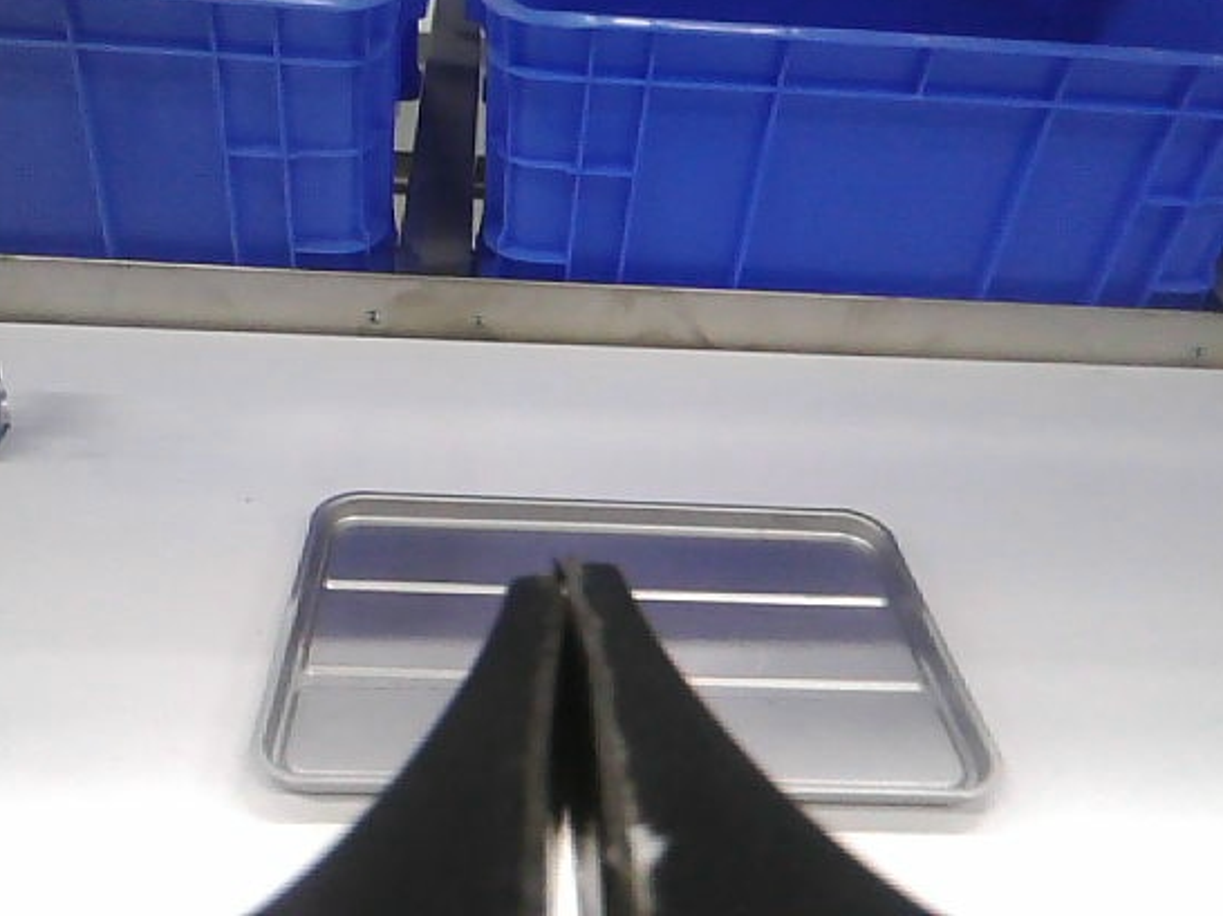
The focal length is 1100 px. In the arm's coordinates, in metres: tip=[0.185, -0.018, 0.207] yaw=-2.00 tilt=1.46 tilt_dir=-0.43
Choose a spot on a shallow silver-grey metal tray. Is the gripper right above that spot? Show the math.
Shallow silver-grey metal tray: at (789, 612)
Going straight down, the gripper lands: below the picture
Error right in the picture ≈ 0.096 m
Error up in the picture ≈ 0.245 m
Picture right, in the arm's axes = (cos(yaw), sin(yaw)) = (cos(-2.00), sin(-2.00)) = (-0.416, -0.909)
Picture up, in the arm's axes = (-sin(yaw), cos(yaw)) = (0.909, -0.416)
Move = error right * picture right + error up * picture up = 0.096 * (-0.416, -0.909) + 0.245 * (0.909, -0.416) = (0.183, -0.189) m
New position = tip + move = (0.185, -0.018) + (0.183, -0.189) = (0.368, -0.207) m
Distance to move = sqrt(0.183^2 + (-0.189)^2) = 0.263 m
Lined up (within 0.02 m)? 0.263 >= 0.02, so no
